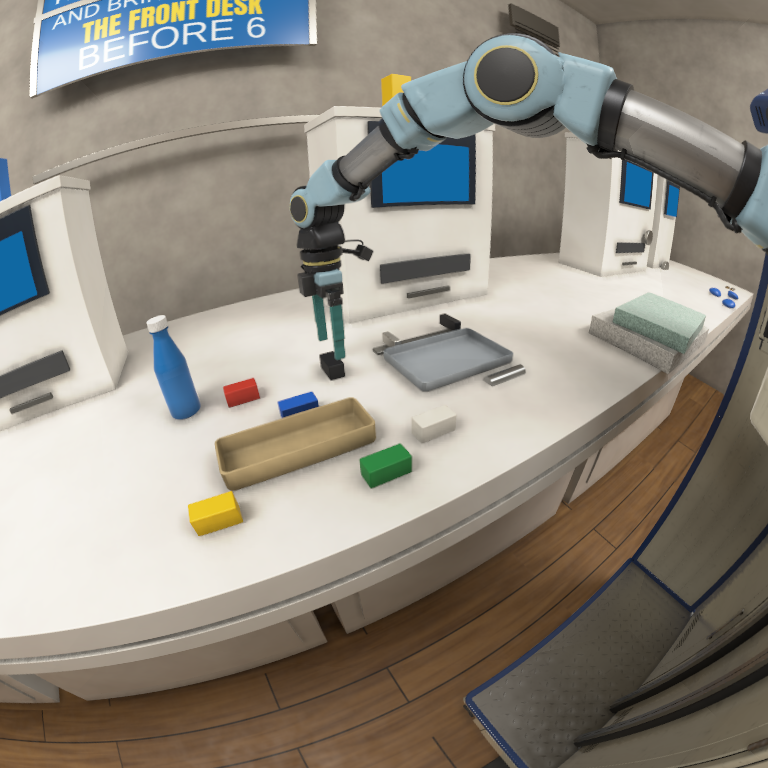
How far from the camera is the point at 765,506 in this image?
51.2 cm

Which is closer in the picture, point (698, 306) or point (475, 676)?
point (475, 676)

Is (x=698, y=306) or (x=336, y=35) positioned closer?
(x=698, y=306)

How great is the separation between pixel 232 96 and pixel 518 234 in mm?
2035

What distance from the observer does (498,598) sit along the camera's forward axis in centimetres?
108.2

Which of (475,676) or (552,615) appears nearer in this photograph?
(475,676)

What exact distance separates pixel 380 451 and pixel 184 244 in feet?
4.999

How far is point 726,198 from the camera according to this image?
6.89 inches

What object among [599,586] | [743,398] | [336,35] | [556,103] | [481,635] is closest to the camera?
[556,103]

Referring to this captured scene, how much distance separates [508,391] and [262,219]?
57.92 inches

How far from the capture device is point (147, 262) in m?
1.364

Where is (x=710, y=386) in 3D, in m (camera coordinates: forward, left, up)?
(2.116, -2.676, -0.020)

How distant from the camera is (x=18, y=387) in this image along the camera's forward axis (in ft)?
1.685

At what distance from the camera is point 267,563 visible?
0.342 metres

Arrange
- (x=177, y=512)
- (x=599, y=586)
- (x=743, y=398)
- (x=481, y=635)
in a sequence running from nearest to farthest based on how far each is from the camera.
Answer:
(x=177, y=512)
(x=743, y=398)
(x=481, y=635)
(x=599, y=586)

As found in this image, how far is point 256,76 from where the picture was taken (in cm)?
117.0

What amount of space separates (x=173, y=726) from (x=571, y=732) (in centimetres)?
117.0

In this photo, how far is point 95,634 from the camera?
247mm

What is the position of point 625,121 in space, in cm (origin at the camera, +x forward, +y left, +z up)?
(19.8, -20.2, 21.9)

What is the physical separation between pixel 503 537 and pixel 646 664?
688 mm

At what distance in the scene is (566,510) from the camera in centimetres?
138.4

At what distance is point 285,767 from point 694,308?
210.6 centimetres

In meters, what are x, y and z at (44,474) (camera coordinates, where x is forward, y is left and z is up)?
(0.426, 0.601, -0.160)
